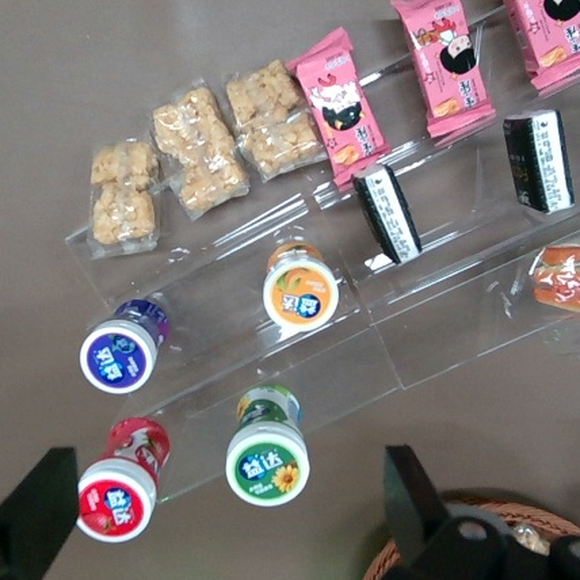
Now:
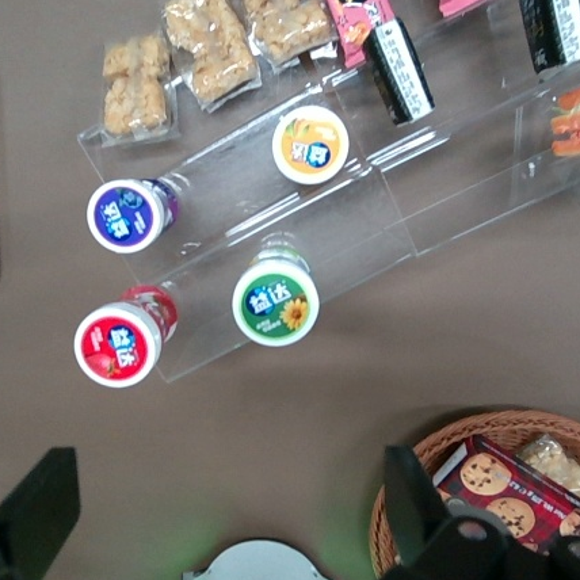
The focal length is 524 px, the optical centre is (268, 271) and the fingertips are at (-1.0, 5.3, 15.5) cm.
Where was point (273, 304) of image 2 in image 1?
[265, 470]
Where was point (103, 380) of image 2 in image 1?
[99, 536]
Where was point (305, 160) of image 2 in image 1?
[296, 311]
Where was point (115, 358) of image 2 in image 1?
[112, 517]
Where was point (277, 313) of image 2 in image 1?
[269, 478]
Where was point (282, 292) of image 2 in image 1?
[274, 460]
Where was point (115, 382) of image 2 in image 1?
[111, 538]
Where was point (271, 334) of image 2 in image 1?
[263, 495]
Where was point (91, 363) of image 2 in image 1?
[88, 521]
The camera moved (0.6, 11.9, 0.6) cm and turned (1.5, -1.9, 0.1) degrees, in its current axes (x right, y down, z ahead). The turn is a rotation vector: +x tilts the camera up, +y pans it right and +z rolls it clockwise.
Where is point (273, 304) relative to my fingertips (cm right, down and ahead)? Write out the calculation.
Same point in image 1: (265, 470)
Lens distortion: small
Corrected for the turn = (265, 470) rotated by (-1.5, 1.9, -0.1) degrees = (283, 486)
Parallax in y = 486 - 304 = 182 px
Pixels from centre = 486 - 271 = 215 px
Depth = (focal length × move down - pixels from centre × move ahead) / parallax = (524 × 11.9 - 215 × 0.6) / 182 = (6235.6 - 129) / 182 = 6106.6 / 182 = 33.6 cm
Right of the camera = (x - centre x) × depth / focal length = (273 - 268) × 33.6 / 524 = 0.3 cm
Down from the camera = (y - centre y) × depth / focal length = (304 - 271) × 33.6 / 524 = 2.1 cm
From the fingertips = (right, down, depth) - fingertips = (0.3, 2.1, 33.6) - (-1.0, 5.3, 15.5) = (1.3, -3.2, 18.1) cm
Between the fingers? no
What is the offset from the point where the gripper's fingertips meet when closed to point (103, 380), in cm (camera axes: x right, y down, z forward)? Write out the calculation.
Same point in image 1: (99, 536)
Lens distortion: small
Corrected for the turn = (99, 536) rotated by (-1.5, 1.9, -0.1) degrees = (116, 551)
Parallax in y = 551 - 380 = 171 px
Pixels from centre = 551 - 271 = 280 px
Depth = (focal length × move down - pixels from centre × move ahead) / parallax = (524 × 11.9 - 280 × 0.6) / 171 = (6235.6 - 168) / 171 = 6067.6 / 171 = 35.5 cm
Right of the camera = (x - centre x) × depth / focal length = (103 - 268) × 35.5 / 524 = -11.2 cm
Down from the camera = (y - centre y) × depth / focal length = (380 - 271) × 35.5 / 524 = 7.4 cm
From the fingertips = (right, down, depth) - fingertips = (-11.2, 7.4, 35.5) - (-1.0, 5.3, 15.5) = (-10.2, 2.1, 20.0) cm
Between the fingers? no
